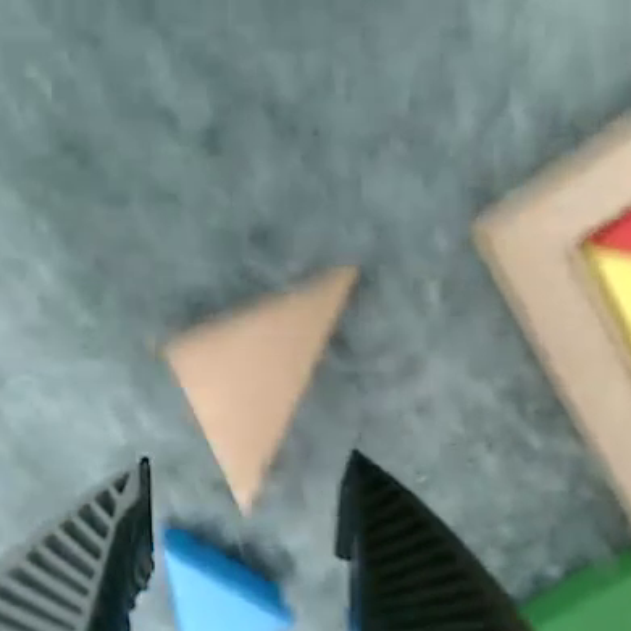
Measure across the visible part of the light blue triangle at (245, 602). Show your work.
True span ~ 2.2 cm
Endpoints: (175, 616), (283, 595)
Span in the image = sqrt((283 - 175)**2 + (616 - 595)**2) = 110 px
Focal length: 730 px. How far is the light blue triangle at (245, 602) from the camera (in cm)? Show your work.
Depth = focal length * true span / span in the image = 730 * 2.2 / 110 = 14.6 cm
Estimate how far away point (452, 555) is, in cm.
9.9
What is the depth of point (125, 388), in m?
0.13
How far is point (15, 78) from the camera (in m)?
0.11
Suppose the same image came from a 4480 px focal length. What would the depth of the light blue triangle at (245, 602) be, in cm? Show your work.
Depth = focal length * true span / span in the image = 4480 * 2.2 / 110 = 89.6 cm
